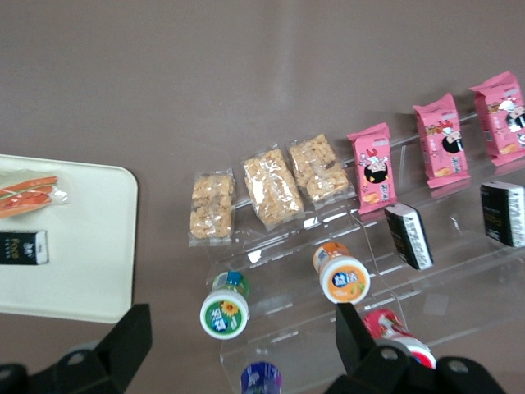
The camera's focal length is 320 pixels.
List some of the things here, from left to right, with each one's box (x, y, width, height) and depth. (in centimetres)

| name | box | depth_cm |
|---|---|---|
| white tray | [0, 155, 138, 168] | 52.8 |
| black small box | [0, 231, 48, 34] | 49.5 |
| clear plastic display rack | [207, 116, 318, 277] | 52.1 |
| orange white bottle | [313, 242, 57, 63] | 35.5 |
| pink snack packet | [347, 123, 50, 91] | 43.8 |
| black small box | [384, 203, 49, 67] | 37.6 |
| pink snack packet | [413, 94, 57, 94] | 43.4 |
| pink snack packet | [470, 71, 55, 95] | 43.1 |
| black small box | [481, 181, 44, 66] | 37.9 |

